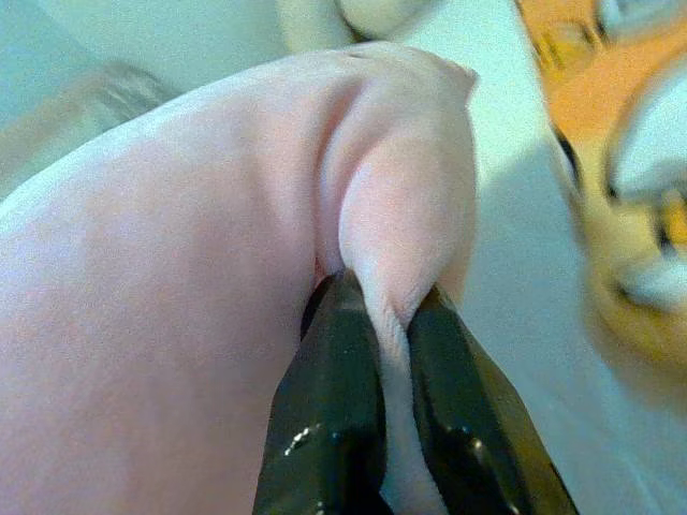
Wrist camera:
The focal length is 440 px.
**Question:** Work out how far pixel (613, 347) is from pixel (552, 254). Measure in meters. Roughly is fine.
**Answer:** ~0.08 m.

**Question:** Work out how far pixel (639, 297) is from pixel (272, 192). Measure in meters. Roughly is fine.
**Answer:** ~0.20 m.

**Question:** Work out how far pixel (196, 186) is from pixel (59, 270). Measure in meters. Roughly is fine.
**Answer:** ~0.03 m.

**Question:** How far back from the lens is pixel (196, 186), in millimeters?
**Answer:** ~105 mm.

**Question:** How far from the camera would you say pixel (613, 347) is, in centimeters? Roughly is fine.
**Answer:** ~22 cm.

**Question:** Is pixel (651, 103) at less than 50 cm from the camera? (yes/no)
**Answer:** Yes.

